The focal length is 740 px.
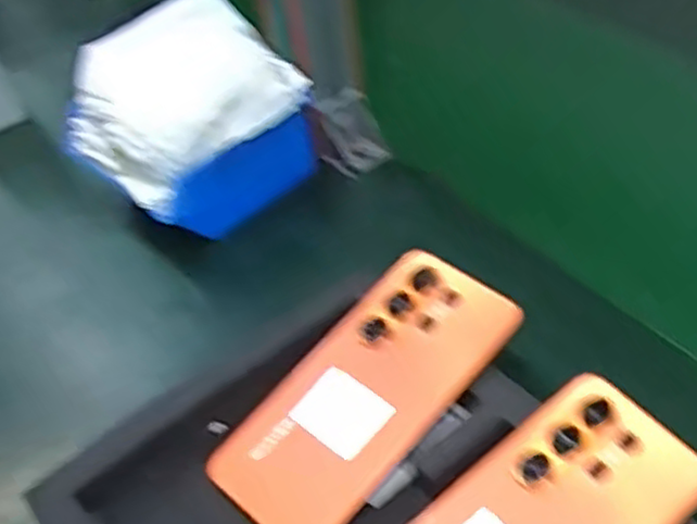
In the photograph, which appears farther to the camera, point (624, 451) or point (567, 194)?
point (567, 194)

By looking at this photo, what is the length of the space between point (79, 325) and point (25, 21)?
49.1 centimetres

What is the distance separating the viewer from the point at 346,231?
0.513 m

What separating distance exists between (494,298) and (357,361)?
3.12 inches

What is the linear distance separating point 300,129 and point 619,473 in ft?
1.010

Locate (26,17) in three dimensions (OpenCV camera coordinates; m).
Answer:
(-0.332, -0.247, 0.859)

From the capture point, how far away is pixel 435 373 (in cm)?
36.8

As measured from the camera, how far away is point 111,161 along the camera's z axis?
51.8 centimetres

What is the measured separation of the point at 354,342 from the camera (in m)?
0.401

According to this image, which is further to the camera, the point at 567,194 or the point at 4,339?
the point at 567,194

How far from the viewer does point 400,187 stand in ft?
1.776

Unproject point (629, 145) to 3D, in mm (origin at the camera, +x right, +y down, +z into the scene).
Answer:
(289, -117, 760)

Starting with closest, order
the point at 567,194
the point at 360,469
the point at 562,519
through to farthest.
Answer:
the point at 562,519
the point at 360,469
the point at 567,194

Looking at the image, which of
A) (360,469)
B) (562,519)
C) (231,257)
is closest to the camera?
(562,519)

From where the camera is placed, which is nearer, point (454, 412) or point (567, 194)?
point (454, 412)

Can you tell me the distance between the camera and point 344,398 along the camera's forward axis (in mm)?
375

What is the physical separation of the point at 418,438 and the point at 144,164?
24.9 cm

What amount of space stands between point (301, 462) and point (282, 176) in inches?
9.07

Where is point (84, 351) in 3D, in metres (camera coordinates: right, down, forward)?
(-0.163, 0.058, 0.476)

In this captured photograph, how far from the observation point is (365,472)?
1.147 feet

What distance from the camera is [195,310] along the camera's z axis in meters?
0.478

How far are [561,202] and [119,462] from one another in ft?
1.719

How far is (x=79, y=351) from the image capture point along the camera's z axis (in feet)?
1.558
